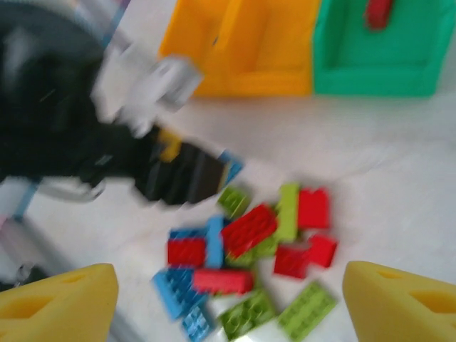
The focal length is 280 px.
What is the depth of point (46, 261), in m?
0.551
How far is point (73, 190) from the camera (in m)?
0.574
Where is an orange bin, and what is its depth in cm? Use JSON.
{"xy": [249, 45], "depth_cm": 40.9}
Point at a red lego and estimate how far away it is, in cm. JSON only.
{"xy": [244, 233], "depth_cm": 32.1}
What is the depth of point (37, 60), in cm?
14.7
